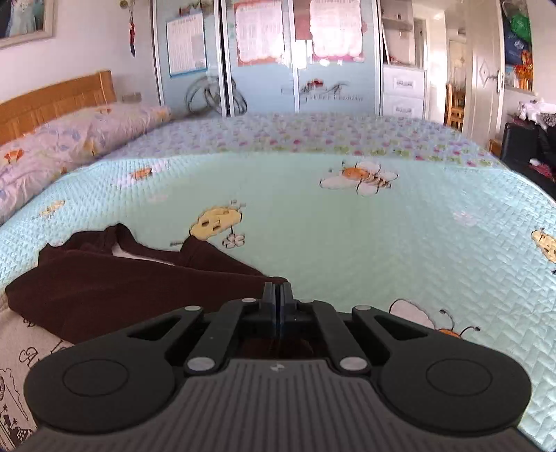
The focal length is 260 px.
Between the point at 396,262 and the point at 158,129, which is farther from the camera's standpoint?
the point at 158,129

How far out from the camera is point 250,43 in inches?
74.02

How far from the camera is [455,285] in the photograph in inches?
9.49

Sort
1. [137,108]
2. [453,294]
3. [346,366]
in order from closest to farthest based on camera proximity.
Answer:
[346,366] < [453,294] < [137,108]

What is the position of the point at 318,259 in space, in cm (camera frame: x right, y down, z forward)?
(4.5, 4.0, 30.5)

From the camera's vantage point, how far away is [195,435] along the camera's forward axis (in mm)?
35

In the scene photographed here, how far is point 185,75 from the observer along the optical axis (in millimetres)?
2077

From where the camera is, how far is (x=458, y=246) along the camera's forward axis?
29.7cm

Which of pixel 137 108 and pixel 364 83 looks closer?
pixel 137 108

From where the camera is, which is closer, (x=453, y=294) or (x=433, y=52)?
(x=453, y=294)

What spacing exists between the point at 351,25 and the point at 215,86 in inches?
53.85

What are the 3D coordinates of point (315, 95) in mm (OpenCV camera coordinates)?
(305, -1165, 2087)

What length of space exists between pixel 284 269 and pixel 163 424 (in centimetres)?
25.9

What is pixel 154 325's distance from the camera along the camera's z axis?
0.073 meters

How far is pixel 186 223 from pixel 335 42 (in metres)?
2.204

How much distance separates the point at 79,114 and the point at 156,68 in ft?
4.806

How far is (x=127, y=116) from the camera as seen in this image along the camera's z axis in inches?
44.49

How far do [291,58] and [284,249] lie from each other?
2.194 meters

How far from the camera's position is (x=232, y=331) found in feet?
0.233

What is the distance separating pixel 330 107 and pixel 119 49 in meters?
1.990

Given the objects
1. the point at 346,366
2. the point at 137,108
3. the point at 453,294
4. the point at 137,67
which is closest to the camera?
the point at 346,366

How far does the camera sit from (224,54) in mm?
1951

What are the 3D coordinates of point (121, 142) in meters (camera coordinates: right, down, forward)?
(-0.809, -0.427, 1.082)
